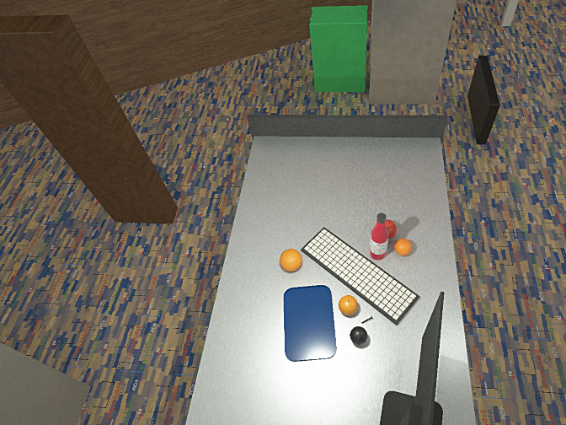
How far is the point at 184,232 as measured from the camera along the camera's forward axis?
2.71m

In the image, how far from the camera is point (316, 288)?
144.8cm

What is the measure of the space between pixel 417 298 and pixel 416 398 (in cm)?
35.9

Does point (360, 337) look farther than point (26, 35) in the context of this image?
No

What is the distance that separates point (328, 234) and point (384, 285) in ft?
0.94

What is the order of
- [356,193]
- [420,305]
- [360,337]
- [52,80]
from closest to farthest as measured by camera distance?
[360,337]
[420,305]
[356,193]
[52,80]

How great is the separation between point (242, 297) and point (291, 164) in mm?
630

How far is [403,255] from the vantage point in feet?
4.77

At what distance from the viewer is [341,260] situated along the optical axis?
1.48 meters

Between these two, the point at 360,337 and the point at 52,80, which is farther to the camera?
the point at 52,80

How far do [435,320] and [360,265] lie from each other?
0.52 meters

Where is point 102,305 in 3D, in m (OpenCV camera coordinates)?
(-1.032, 0.534, 2.477)

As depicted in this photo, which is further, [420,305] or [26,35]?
[26,35]

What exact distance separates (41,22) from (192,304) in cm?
150.8

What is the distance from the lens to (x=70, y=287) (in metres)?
2.58

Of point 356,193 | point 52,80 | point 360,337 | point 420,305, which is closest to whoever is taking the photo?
point 360,337

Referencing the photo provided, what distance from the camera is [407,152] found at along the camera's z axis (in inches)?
69.46

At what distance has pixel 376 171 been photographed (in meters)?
1.72

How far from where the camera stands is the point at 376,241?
4.545 feet

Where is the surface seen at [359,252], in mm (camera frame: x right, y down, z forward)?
(277, 145, 1496)

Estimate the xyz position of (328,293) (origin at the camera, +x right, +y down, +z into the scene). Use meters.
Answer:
(0.159, 0.280, 1.431)

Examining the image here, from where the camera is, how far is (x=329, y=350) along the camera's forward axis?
131.8 centimetres

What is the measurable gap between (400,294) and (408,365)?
0.23 metres
